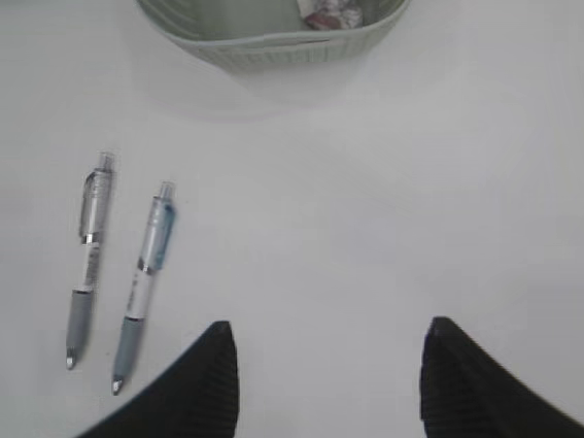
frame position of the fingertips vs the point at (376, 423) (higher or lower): higher
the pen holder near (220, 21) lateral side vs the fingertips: left
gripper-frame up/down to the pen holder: up: 0.058 m
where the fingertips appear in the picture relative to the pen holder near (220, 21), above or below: below
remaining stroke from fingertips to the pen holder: 0.274 m
